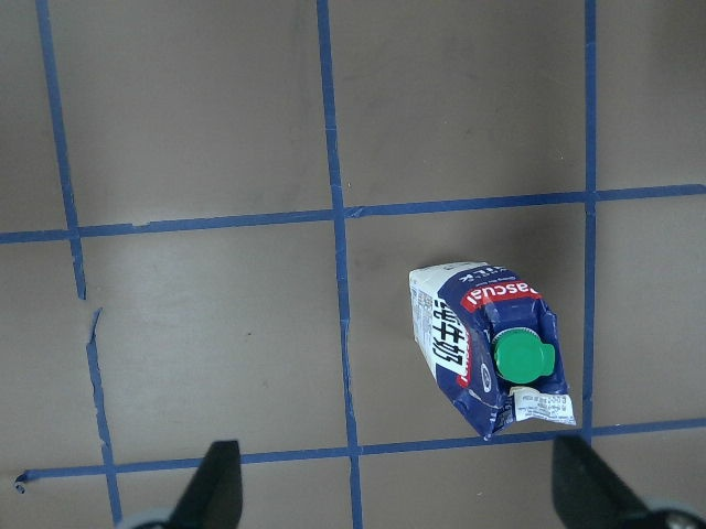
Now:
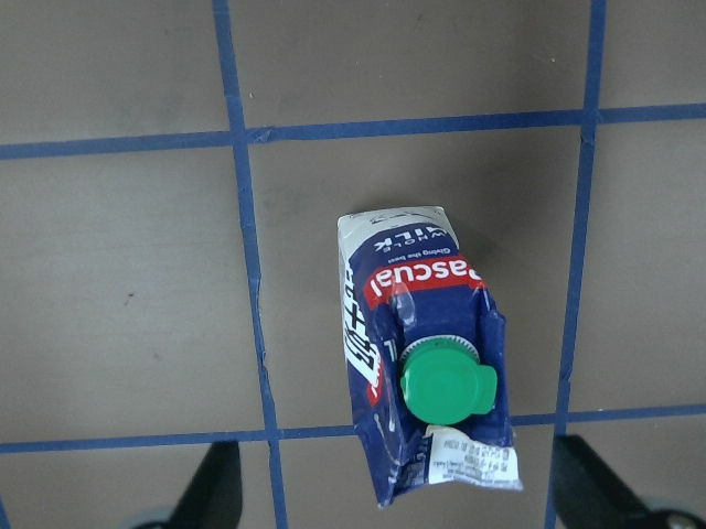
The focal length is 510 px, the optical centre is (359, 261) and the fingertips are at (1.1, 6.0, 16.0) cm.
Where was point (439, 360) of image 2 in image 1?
[517, 341]
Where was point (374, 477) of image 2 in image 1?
[476, 426]
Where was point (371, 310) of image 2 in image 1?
[470, 313]
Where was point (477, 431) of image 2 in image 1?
[544, 387]
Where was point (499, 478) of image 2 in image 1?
[561, 415]
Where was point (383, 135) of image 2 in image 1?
[442, 211]
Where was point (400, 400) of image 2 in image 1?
[495, 368]
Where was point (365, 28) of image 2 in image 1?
[430, 138]
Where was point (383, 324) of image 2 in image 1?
[481, 320]
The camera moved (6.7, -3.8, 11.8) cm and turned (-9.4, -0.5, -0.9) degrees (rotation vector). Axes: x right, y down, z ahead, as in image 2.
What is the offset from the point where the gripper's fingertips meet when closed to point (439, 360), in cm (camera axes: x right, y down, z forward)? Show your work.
In image 1: (517, 341)
Lens distortion: small
Corrected for the turn = (517, 341) rotated by (9.4, 0.5, 0.9) degrees = (519, 259)
Parallax in y = 259 - 360 = -101 px
Pixels from centre = 259 - 261 = -2 px
Depth = (focal length * move down - pixels from centre * move ahead) / parallax = (510 * (-3.8) - (-2) * 11.8) / (-101) = (-1938 - (-23.6)) / (-101) = -1914.4 / (-101) = 19.0 cm
Right of the camera = (x - centre x) * depth / focal length = (439 - 359) * 19.0 / 510 = 3.0 cm
Down from the camera = (y - centre y) * depth / focal length = (360 - 261) * 19.0 / 510 = 3.7 cm
Offset = (right, down, depth) - fingertips = (3.0, 3.7, 19.0) - (1.1, 6.0, 16.0) = (1.9, -2.3, 3.0) cm
Between the fingers? no
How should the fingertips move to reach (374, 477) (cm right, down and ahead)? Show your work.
In image 1: (476, 426)
Lens distortion: small
Corrected for the turn = (476, 426) rotated by (9.4, 0.5, 0.9) degrees = (474, 339)
Parallax in y = 339 - 477 = -138 px
Pixels from centre = 339 - 261 = 78 px
Depth = (focal length * move down - pixels from centre * move ahead) / parallax = (510 * (-3.8) - 78 * 11.8) / (-138) = (-1938 - 920.4) / (-138) = -2858.4 / (-138) = 20.7 cm
Right of the camera = (x - centre x) * depth / focal length = (374 - 359) * 20.7 / 510 = 0.6 cm
Down from the camera = (y - centre y) * depth / focal length = (477 - 261) * 20.7 / 510 = 8.8 cm
Offset = (right, down, depth) - fingertips = (0.6, 8.8, 20.7) - (1.1, 6.0, 16.0) = (-0.5, 2.8, 4.7) cm
Between the fingers? no
